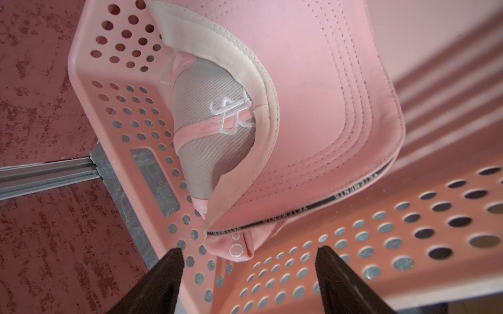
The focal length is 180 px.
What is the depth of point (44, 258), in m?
0.281
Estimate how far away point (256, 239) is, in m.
0.134
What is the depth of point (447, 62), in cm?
11.3
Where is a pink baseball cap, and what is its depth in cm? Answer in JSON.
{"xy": [290, 127], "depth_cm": 13.5}
